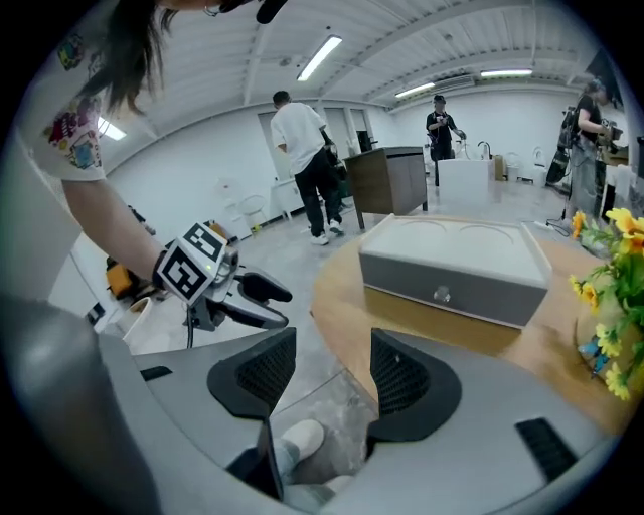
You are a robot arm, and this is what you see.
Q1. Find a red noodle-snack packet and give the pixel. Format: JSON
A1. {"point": null}

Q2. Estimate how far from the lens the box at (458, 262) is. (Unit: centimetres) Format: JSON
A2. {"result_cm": 14.1}

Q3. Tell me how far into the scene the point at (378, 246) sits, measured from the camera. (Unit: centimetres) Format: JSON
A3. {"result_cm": 21.3}

